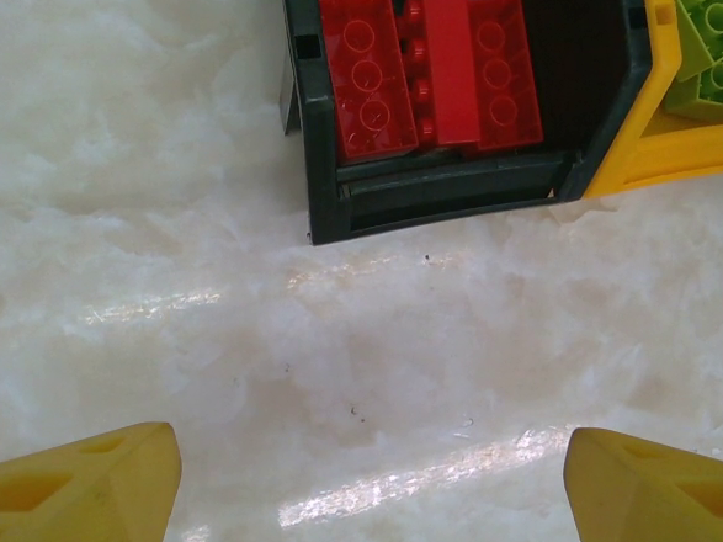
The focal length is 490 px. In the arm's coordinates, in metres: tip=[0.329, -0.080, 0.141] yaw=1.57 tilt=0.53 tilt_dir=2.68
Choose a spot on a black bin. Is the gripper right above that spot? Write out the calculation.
Black bin: at (451, 189)
Where the gripper would land: (301, 353)
Error right in the picture ≈ 0.053 m
Error up in the picture ≈ 0.069 m
Picture right, in the arm's axes = (cos(yaw), sin(yaw)) = (cos(1.57), sin(1.57)) = (0.001, 1.000)
Picture up, in the arm's axes = (-sin(yaw), cos(yaw)) = (-1.000, 0.001)
Move = error right × picture right + error up × picture up = 0.053 × (0.001, 1.000) + 0.069 × (-1.000, 0.001) = (-0.069, 0.053) m
New position = tip + move = (0.329, -0.080) + (-0.069, 0.053) = (0.260, -0.027) m
Length of the move = √((-0.069)² + 0.053²) = 0.087 m
Lined up (within 0.02 m)? 0.087 ≥ 0.02, so no
